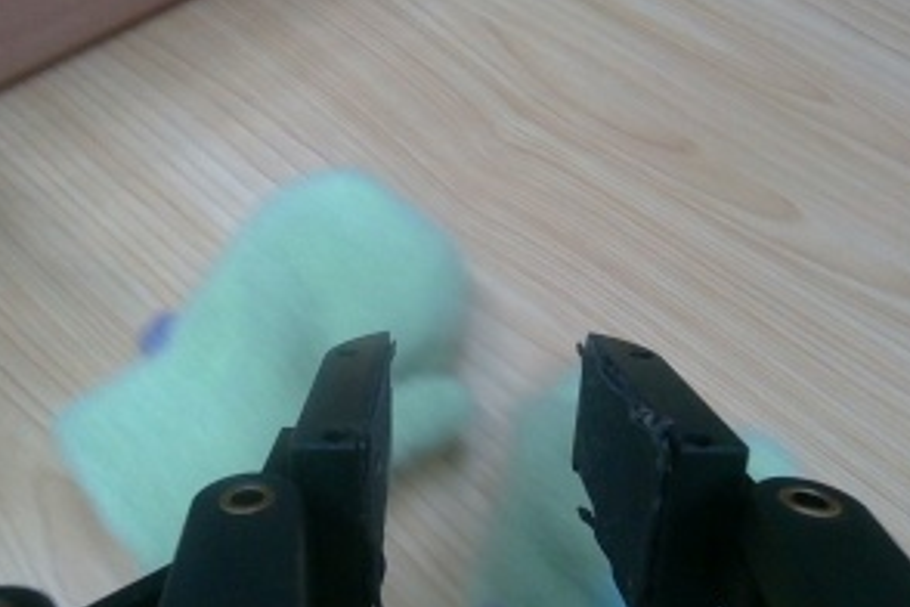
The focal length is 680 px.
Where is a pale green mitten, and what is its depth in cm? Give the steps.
Position in the image: (335, 270)
Opposite edges: (68, 463), (461, 266)
Size in the image = √((461 − 68)² + (463 − 266)²) = 440 px
Physical size ≈ 10.7 cm
Distance from the camera = focal length × physical size / size in the image = 680 × 10.7 / 440 = 16.5 cm
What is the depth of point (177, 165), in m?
0.224
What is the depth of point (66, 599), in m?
0.158
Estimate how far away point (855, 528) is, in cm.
6.5
